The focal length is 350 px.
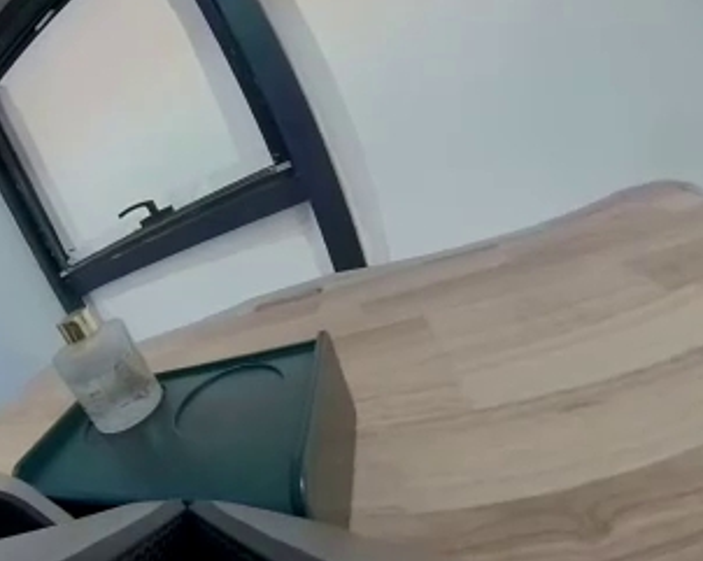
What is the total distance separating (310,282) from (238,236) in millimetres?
347

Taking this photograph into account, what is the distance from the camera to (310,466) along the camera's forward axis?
5.71 inches

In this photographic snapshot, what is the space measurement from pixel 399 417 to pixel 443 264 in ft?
0.946

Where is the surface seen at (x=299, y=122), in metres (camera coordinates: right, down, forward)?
(-0.090, -0.326, 0.714)

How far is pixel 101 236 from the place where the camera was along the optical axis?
0.851m

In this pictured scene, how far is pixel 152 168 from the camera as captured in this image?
0.799 metres

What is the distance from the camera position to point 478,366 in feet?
0.979

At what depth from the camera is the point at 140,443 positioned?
0.624 feet

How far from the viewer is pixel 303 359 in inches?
9.61

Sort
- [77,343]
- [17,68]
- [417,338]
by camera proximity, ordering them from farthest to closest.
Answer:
[17,68], [417,338], [77,343]

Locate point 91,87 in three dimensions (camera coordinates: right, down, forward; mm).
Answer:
(-615, -542, 699)

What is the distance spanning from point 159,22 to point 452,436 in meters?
0.971

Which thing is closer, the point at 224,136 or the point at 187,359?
the point at 187,359

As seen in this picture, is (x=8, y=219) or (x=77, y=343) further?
(x=8, y=219)

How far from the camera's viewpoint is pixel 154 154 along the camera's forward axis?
0.785 meters

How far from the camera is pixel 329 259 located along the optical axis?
0.888 m

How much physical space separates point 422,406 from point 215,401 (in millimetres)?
154

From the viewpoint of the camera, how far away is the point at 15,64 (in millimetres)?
628

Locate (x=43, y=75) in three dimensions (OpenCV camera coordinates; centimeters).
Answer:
(-77.2, -62.1, 66.0)

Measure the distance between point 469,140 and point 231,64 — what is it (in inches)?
21.11

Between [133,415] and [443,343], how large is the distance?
0.274 metres

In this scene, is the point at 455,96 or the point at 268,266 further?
the point at 268,266

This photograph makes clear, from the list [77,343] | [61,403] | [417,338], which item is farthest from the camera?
[61,403]
